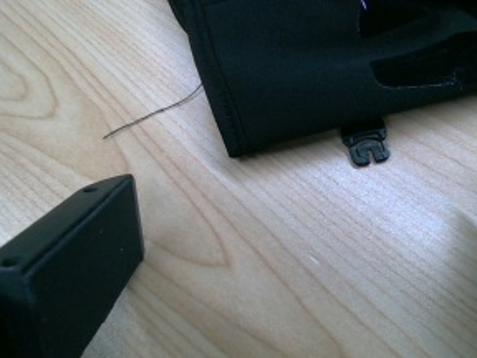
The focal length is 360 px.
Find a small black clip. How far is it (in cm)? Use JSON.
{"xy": [365, 135], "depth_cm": 10.9}
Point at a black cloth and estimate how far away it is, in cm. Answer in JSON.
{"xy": [335, 43], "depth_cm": 11.4}
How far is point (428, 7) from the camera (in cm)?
12.5
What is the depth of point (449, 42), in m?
0.12
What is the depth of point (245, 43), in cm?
10.9
